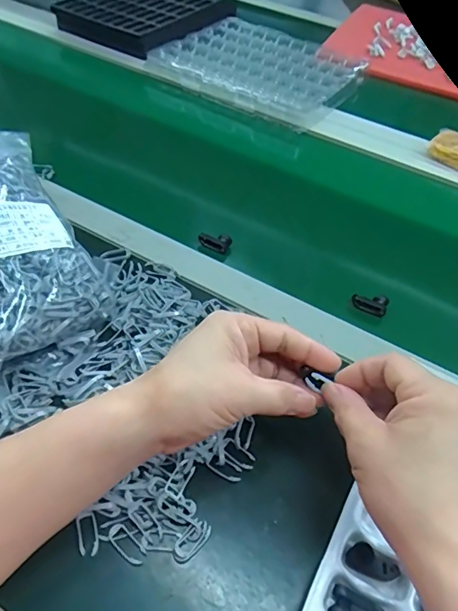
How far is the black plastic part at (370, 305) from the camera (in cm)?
48.4
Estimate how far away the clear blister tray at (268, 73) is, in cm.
77.6
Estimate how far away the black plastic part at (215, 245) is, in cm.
53.2
